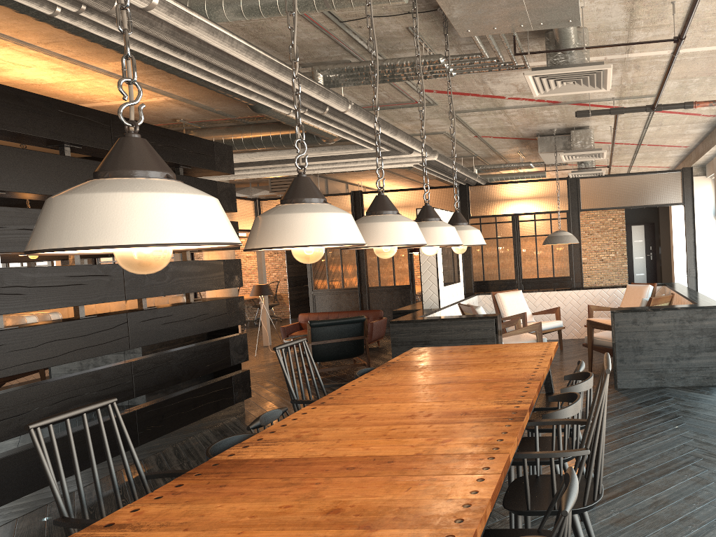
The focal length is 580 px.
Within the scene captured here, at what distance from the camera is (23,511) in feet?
14.9

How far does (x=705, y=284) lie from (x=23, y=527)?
31.7 feet

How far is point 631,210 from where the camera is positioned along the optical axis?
621 inches

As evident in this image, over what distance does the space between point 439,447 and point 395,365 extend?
5.97 feet

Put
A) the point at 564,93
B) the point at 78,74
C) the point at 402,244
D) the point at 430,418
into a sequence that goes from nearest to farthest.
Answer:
the point at 402,244, the point at 430,418, the point at 564,93, the point at 78,74

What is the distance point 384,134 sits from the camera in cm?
615

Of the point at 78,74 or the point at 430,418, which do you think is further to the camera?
the point at 78,74

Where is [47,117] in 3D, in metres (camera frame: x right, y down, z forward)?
(-2.01, -1.02, 4.83)

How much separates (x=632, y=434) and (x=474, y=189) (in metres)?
6.69

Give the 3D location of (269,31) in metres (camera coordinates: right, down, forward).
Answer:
(-0.57, -1.62, 4.37)

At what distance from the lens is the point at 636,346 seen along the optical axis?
17.9ft

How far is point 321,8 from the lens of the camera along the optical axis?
328cm

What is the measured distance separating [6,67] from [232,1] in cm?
274

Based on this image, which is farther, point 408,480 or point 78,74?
point 78,74

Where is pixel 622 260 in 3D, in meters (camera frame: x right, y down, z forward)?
(6.50, -0.21, 13.58)

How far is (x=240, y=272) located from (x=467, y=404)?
14.1 feet

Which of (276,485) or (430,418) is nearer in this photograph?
(276,485)

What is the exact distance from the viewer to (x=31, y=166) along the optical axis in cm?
470

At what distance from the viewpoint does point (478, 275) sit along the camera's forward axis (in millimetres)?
11354

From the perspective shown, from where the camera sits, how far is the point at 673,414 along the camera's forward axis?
4485 millimetres

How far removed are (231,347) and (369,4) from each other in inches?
178

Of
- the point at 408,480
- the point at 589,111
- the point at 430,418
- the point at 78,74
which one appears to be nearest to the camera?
the point at 408,480

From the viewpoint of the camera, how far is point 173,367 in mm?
5731
